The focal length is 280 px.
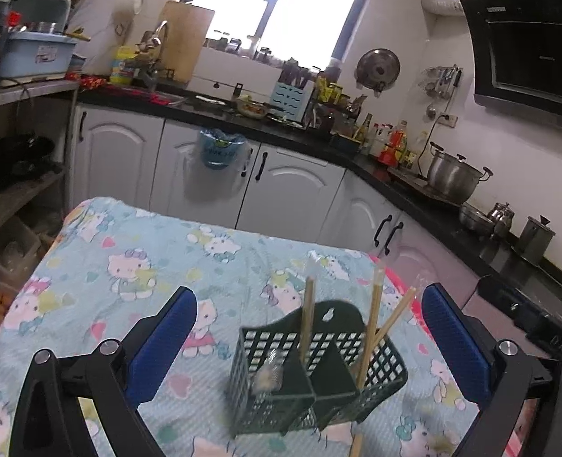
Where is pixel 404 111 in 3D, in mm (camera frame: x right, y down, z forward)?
(830, -797, 1623)

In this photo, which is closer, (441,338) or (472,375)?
(472,375)

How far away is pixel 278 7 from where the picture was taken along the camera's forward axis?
1.319 m

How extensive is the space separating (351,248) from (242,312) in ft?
2.478

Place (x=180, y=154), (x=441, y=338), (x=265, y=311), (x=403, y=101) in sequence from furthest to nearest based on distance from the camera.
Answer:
(x=403, y=101) > (x=180, y=154) > (x=265, y=311) > (x=441, y=338)

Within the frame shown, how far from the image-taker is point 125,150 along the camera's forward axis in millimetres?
971

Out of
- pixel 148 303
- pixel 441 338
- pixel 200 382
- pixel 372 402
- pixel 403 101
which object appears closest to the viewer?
pixel 441 338

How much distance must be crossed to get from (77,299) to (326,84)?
1578 millimetres

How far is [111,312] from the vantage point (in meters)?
0.323

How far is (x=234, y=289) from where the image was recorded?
1.532ft

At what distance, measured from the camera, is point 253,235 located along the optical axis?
0.654 m

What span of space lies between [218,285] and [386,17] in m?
1.916

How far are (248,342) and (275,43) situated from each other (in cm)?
171.0

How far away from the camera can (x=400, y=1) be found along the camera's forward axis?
128.1cm

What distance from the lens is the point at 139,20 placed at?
3.559ft

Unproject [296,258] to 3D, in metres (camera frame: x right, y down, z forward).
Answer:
(0.034, 0.067, 0.621)

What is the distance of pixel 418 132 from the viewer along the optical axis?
1484mm

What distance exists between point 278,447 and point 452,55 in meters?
1.986

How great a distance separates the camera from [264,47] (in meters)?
1.403

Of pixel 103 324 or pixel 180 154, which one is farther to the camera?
pixel 180 154

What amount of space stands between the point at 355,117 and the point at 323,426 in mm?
1625

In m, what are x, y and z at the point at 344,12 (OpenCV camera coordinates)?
(0.389, -1.427, 1.378)
